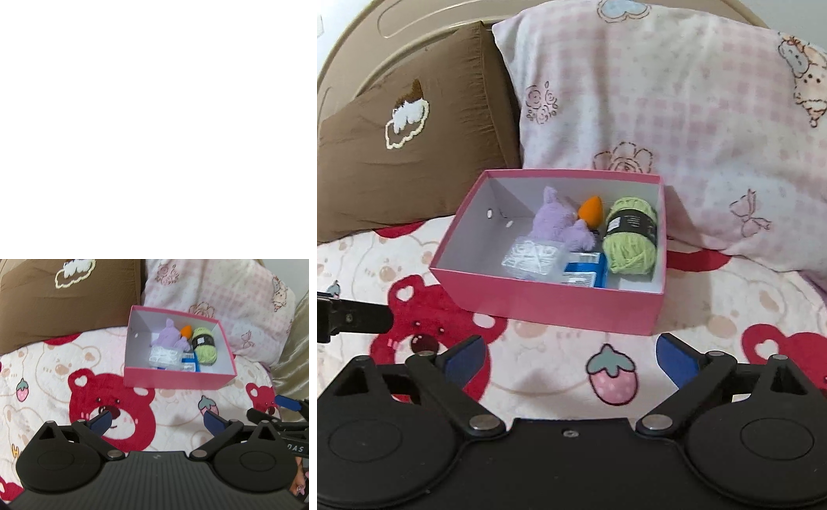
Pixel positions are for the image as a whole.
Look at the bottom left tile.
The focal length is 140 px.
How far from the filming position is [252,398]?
42.8 centimetres

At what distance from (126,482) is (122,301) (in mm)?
437

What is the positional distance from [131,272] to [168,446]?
18.86 inches

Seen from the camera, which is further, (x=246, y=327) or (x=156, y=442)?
(x=246, y=327)

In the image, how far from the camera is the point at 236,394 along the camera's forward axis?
426 mm

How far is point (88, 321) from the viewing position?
39.1cm

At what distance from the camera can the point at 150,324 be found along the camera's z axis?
432mm

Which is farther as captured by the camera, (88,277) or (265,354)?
(265,354)

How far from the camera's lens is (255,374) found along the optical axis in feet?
1.577

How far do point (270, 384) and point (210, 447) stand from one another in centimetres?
61.0

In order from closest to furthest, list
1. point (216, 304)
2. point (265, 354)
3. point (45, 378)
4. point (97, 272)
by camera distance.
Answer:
point (97, 272), point (45, 378), point (216, 304), point (265, 354)

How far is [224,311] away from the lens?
1.337ft

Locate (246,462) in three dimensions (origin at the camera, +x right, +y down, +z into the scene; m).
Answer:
(0.041, 0.038, 0.047)

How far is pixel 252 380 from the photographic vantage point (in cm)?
46.5

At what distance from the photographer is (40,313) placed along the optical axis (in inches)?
12.26

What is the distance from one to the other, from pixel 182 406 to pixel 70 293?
46.3 centimetres

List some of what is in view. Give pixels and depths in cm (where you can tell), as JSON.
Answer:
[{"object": "clear plastic packet", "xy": [166, 356]}, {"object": "brown pillow", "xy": [68, 297], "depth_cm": 31.9}, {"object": "pink checked pillow", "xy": [222, 297], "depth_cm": 37.2}, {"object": "blue packet", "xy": [190, 366], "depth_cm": 40.5}, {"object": "beige cover", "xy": [293, 355]}, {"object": "pink box", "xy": [179, 381], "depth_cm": 34.4}]

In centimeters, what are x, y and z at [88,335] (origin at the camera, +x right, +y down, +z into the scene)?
(-21.5, -13.7, 41.6)
